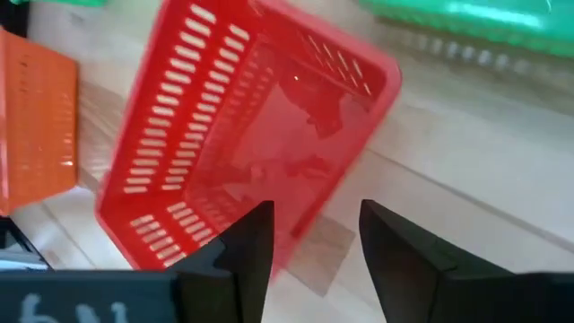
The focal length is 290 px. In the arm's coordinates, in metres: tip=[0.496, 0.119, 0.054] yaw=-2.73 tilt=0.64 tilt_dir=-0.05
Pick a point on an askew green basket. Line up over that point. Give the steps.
Askew green basket: at (547, 28)
Where the gripper would land: (367, 188)
Gap right in the picture ≈ 0.069 m
Gap up in the picture ≈ 0.069 m
Picture right, in the arm's axes = (cos(yaw), sin(yaw)) = (cos(-2.73), sin(-2.73)) = (-0.916, -0.400)
Picture up, in the arm's axes = (-sin(yaw), cos(yaw)) = (0.400, -0.916)
Move = gap right × picture right + gap up × picture up = 0.069 × (-0.916, -0.400) + 0.069 × (0.400, -0.916) = (-0.036, -0.091) m
Target = tip + move = (0.496, 0.119) + (-0.036, -0.091) = (0.460, 0.028) m
Distance to move = √((-0.036)² + (-0.091)²) = 0.098 m
Lined up before the move (within 0.02 m)? 0.098 ≥ 0.02, so no
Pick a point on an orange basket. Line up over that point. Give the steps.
Orange basket: at (39, 72)
Where the gripper would land: (367, 188)
Gap right in the picture ≈ -0.288 m
Gap up in the picture ≈ 0.087 m
Picture right, in the arm's axes = (cos(yaw), sin(yaw)) = (cos(-2.73), sin(-2.73)) = (-0.916, -0.400)
Picture up, in the arm's axes = (-sin(yaw), cos(yaw)) = (0.400, -0.916)
Move = gap right × picture right + gap up × picture up = -0.288 × (-0.916, -0.400) + 0.087 × (0.400, -0.916) = (0.299, 0.036) m
Target = tip + move = (0.496, 0.119) + (0.299, 0.036) = (0.795, 0.155) m
Distance to move = √(0.299² + 0.036²) = 0.301 m
Lined up before the move (within 0.02 m)? 0.301 ≥ 0.02, so no
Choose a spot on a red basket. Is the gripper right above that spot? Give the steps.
Red basket: at (264, 95)
Where the gripper would land: (367, 188)
Gap right in the picture ≈ -0.066 m
Gap up in the picture ≈ 0.054 m
Picture right, in the arm's axes = (cos(yaw), sin(yaw)) = (cos(-2.73), sin(-2.73)) = (-0.916, -0.400)
Picture up, in the arm's axes = (-sin(yaw), cos(yaw)) = (0.400, -0.916)
Move = gap right × picture right + gap up × picture up = -0.066 × (-0.916, -0.400) + 0.054 × (0.400, -0.916) = (0.082, -0.023) m
Target = tip + move = (0.496, 0.119) + (0.082, -0.023) = (0.578, 0.096) m
Distance to move = √(0.082² + (-0.023)²) = 0.085 m
Lined up (within 0.02 m)? 0.085 ≥ 0.02, so no
